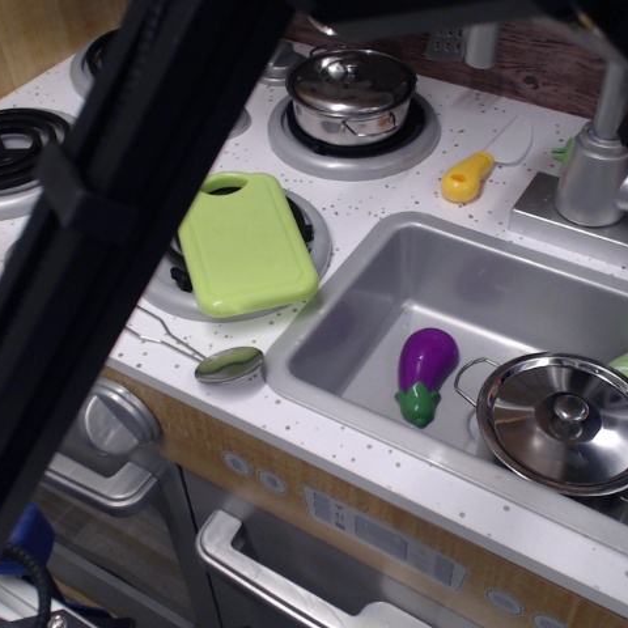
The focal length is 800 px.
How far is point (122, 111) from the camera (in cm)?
14.6
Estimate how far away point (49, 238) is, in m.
0.16
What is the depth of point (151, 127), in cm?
14.6
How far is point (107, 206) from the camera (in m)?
0.15
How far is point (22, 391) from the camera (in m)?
0.16
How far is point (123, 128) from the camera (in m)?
0.14
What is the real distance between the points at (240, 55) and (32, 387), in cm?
7.9
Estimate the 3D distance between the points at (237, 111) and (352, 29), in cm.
2.7
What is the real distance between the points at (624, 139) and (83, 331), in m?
0.37
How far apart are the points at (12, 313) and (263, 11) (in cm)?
7.8
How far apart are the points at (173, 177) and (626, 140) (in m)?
0.36
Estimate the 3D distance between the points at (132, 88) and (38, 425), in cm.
7.5
